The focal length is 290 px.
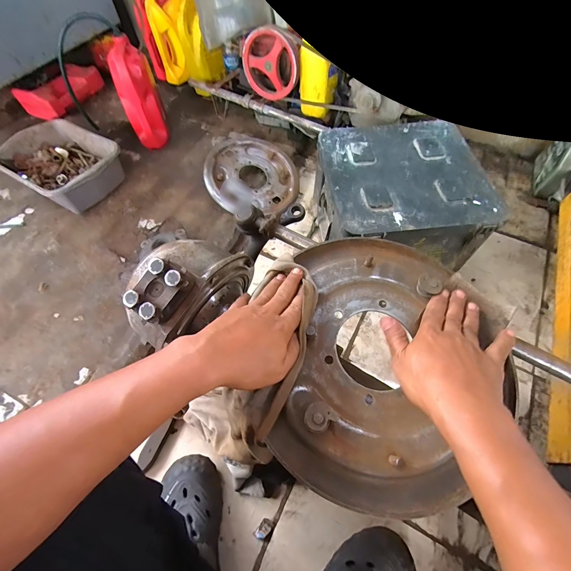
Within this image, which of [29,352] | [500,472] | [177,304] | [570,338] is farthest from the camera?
[29,352]

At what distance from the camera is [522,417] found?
632mm

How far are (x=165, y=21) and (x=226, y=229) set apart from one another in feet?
2.391

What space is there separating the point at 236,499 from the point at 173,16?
1.413 meters

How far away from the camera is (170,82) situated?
3.602 ft

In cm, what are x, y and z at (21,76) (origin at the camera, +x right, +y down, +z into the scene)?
(-81.0, -64.0, 89.0)

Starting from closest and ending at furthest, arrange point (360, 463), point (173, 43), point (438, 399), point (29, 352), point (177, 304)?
point (438, 399) → point (360, 463) → point (177, 304) → point (29, 352) → point (173, 43)

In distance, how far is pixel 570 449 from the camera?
0.472 m

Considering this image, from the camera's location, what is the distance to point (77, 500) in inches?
8.21

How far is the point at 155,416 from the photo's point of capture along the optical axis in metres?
0.226

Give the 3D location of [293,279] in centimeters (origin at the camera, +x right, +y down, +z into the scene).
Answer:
(1.0, -0.7, 35.1)

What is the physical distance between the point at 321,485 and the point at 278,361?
126mm

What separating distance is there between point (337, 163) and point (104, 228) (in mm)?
691

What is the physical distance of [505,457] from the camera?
0.203 m

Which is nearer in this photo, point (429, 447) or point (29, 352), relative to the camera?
point (429, 447)

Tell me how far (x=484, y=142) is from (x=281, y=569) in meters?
1.320

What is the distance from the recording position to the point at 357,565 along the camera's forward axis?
470 millimetres

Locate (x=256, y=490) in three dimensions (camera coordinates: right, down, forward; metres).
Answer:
(-0.054, 0.388, 0.548)

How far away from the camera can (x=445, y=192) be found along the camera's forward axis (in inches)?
25.30

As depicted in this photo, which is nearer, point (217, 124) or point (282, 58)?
point (282, 58)

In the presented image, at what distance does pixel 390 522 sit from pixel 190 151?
1142 mm

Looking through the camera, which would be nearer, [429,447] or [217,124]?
[429,447]

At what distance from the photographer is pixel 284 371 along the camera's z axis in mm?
284
